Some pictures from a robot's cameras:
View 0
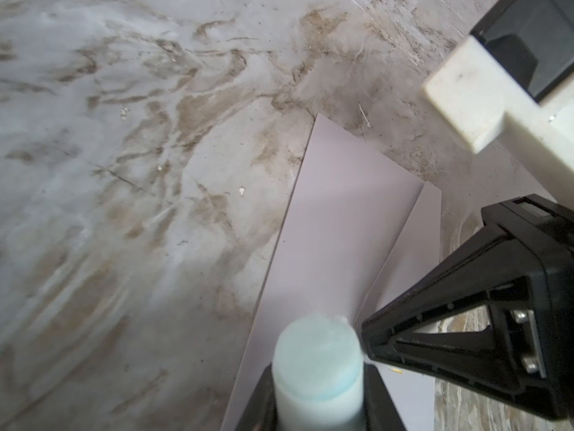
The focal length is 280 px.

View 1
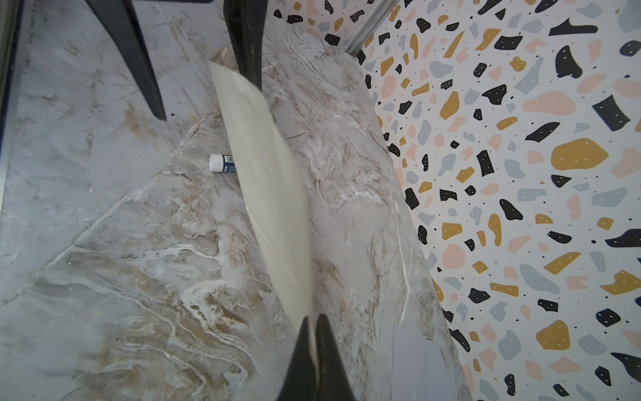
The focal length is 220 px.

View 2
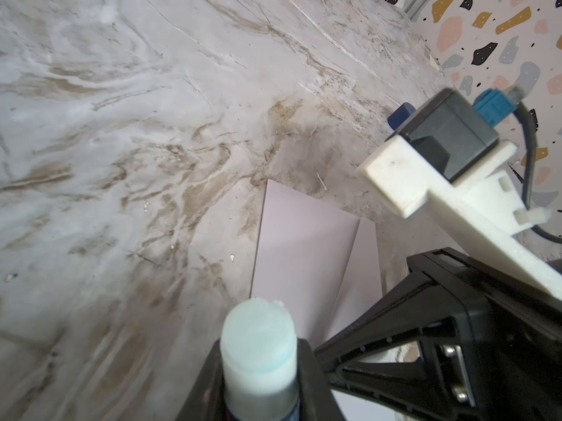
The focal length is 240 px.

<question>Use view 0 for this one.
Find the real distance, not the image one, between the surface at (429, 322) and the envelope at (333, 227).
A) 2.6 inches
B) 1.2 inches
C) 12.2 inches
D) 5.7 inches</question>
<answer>A</answer>
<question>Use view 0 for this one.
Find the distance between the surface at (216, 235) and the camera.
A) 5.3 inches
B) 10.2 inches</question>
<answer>A</answer>
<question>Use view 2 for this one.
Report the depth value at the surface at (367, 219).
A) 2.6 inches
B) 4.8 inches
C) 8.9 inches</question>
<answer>C</answer>
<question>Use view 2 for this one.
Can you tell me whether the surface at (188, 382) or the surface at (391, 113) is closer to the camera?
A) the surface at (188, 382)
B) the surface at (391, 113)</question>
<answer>A</answer>
